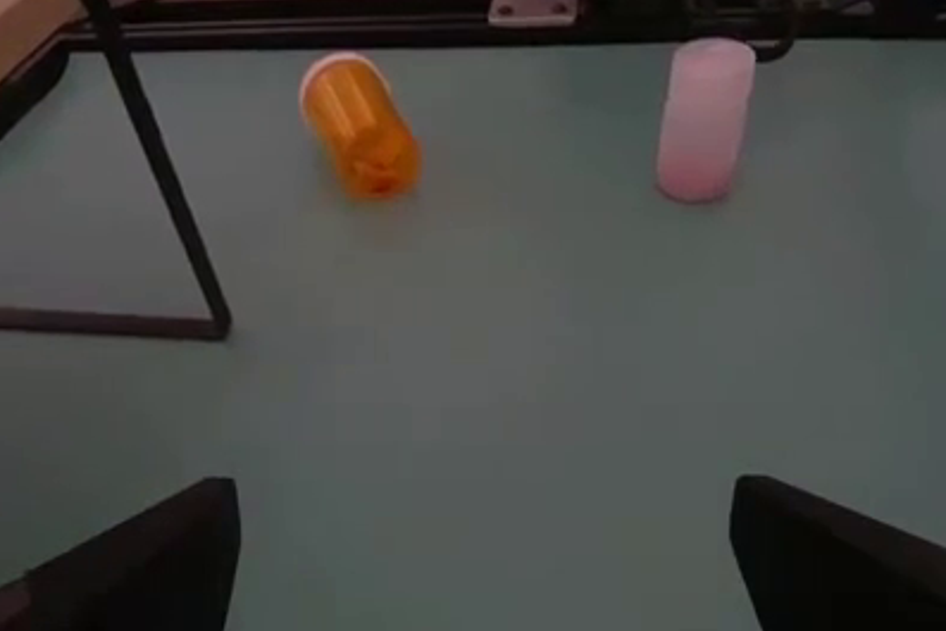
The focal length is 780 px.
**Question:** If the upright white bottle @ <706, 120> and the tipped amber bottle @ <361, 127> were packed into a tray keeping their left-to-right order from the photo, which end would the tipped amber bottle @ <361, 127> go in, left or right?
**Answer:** Left.

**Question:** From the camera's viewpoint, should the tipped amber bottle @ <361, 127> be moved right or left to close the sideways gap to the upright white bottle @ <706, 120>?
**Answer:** Right.

